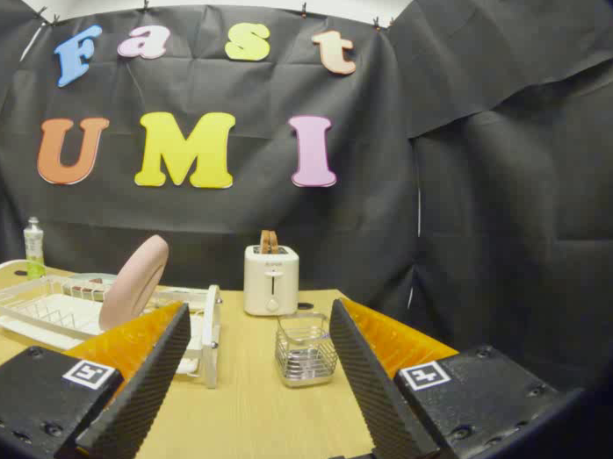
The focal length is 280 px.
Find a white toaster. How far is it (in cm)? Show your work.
Position in the image: (270, 294)
Opposite edges: (244, 279), (298, 281)
Apparent size = sqrt((298 - 244)^2 + (281 - 279)^2) = 54 px
Real size ≈ 12.0 cm
Depth = focal length * real size / apparent size = 280 * 12.0 / 54 = 62.2 cm
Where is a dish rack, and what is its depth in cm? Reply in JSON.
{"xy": [48, 307], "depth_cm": 42.4}
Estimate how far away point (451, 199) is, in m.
0.788
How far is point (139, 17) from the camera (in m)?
0.963
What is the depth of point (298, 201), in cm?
97.5
